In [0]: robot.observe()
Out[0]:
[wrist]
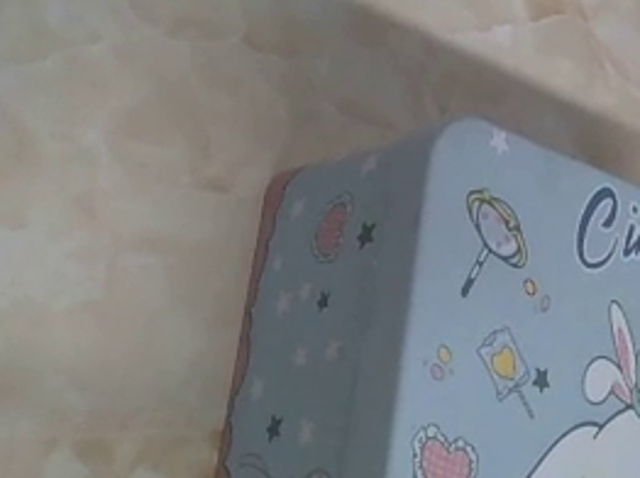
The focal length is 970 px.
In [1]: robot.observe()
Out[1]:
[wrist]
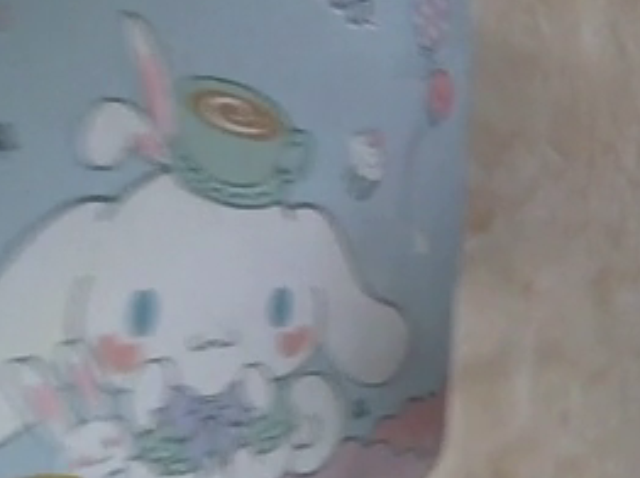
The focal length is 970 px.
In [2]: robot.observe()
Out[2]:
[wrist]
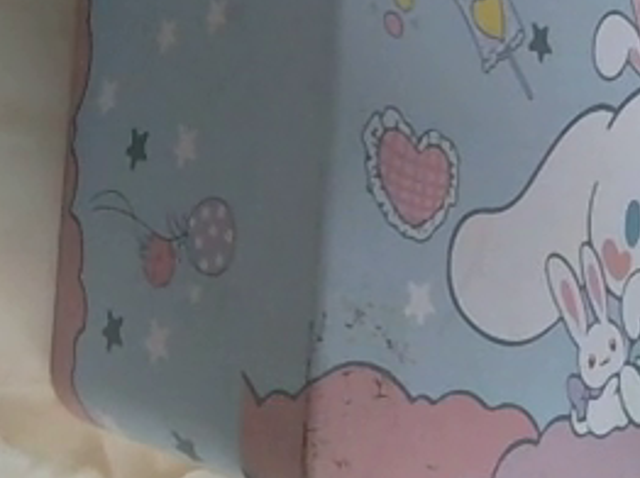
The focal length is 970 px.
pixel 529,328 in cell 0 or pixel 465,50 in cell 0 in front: Pixel 529,328 in cell 0.
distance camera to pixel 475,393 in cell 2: 14 centimetres.
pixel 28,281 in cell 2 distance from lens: 17 centimetres.
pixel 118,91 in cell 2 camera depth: 16 centimetres.
